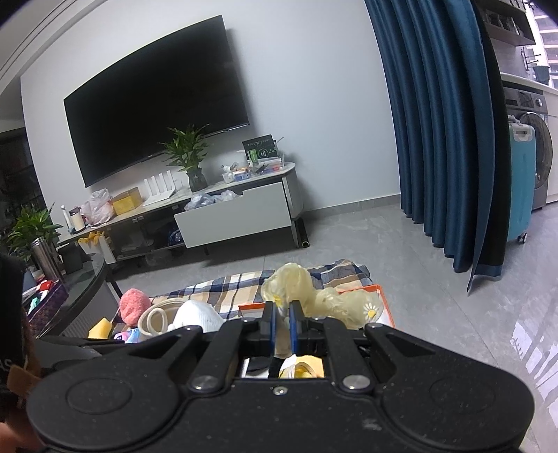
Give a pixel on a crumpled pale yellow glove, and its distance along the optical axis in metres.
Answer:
(296, 288), 0.142 metres

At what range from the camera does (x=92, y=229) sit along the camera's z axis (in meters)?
1.453

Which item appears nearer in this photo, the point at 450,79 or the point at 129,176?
the point at 450,79

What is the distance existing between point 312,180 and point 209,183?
2.241 ft

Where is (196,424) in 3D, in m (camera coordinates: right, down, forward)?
(-0.017, 0.036, 0.041)

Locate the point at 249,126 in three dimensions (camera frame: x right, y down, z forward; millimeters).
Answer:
(-197, -760, 1529)

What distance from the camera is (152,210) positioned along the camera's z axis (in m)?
1.404

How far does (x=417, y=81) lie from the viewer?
90.2 centimetres

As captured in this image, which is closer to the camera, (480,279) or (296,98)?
(480,279)

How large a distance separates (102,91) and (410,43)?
196.1 cm

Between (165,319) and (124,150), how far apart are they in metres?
1.663

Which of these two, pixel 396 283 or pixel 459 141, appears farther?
pixel 396 283

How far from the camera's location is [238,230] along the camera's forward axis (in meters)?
1.355

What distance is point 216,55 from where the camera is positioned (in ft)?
4.120

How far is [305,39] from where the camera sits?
4.131 ft

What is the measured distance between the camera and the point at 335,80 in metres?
1.374

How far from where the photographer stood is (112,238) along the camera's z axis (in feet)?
4.991

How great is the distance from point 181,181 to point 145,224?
389mm
